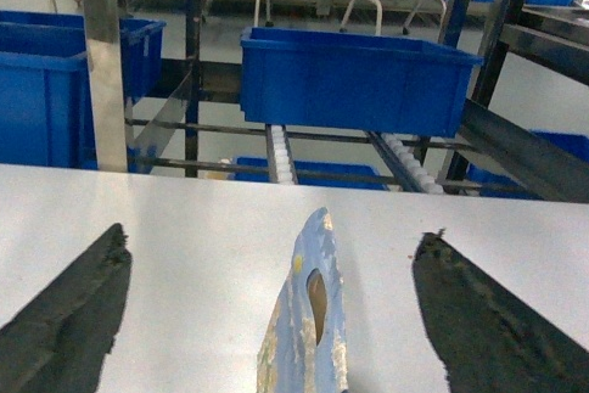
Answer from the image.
the bag seen at (306,329) sideways correction = Right 3.2 centimetres.
forward distance from the gripper tips along the gripper's axis to the bag seen at (306,329) = 10.1 centimetres.
